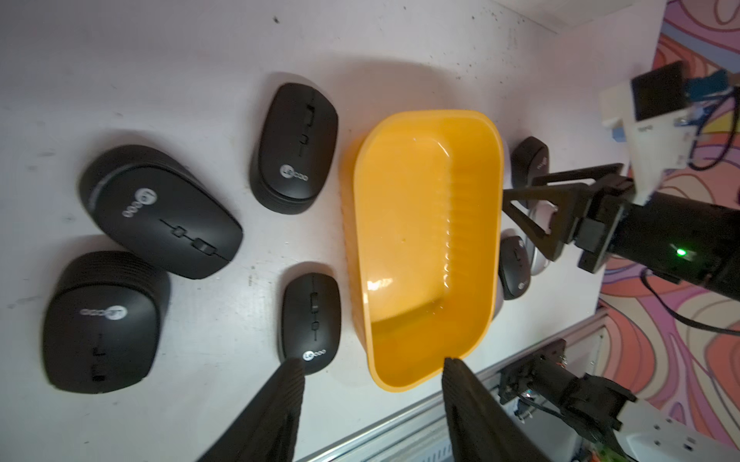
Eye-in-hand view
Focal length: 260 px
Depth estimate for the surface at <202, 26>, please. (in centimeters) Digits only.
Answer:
18.0
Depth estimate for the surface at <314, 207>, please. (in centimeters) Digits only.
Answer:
24.4
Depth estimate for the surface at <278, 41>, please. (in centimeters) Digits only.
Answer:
20.3
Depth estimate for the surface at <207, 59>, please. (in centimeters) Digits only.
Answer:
18.5
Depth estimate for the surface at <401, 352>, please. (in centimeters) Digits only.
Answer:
29.7
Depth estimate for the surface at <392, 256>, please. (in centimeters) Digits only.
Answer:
29.4
